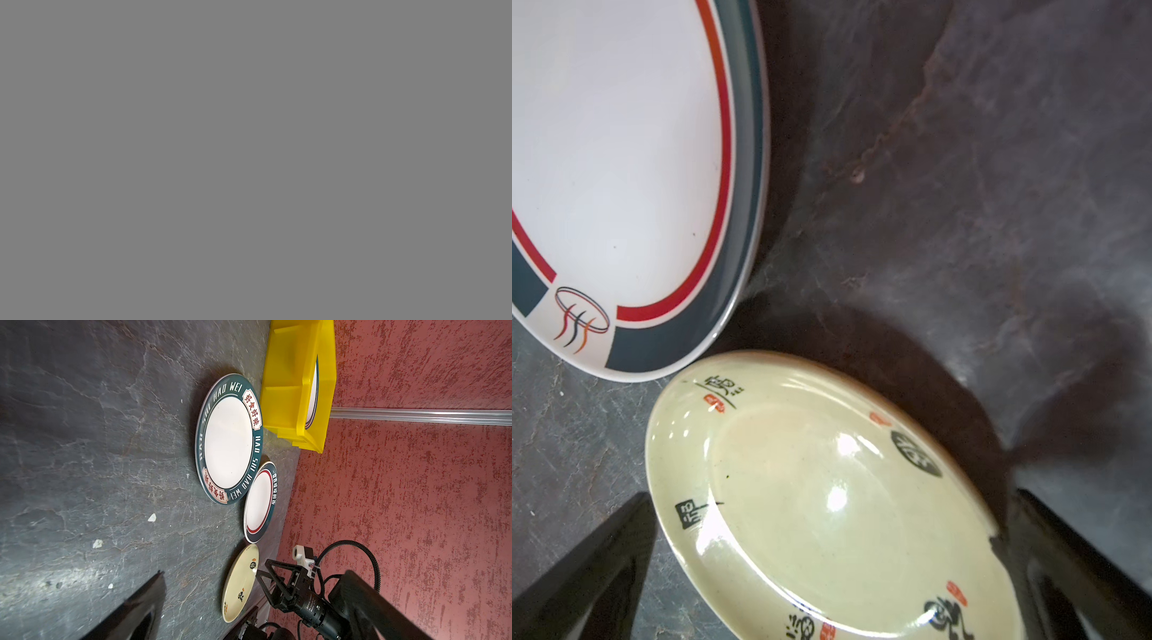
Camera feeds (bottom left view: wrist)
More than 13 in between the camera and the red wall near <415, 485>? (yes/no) yes
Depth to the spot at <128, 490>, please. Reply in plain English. The distance between the lens and the spot at <128, 490> is 6 in.
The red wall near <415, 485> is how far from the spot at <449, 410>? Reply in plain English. The real-world distance between the spot at <449, 410> and the red wall near <415, 485> is approximately 11 in.
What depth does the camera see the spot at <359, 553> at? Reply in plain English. The distance from the camera to the spot at <359, 553> is 27 in.
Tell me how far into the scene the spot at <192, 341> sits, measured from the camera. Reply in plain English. Along the camera's viewing axis, the spot at <192, 341> is 8 in out.
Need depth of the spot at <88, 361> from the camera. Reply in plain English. The depth at the spot at <88, 361> is 5 in.
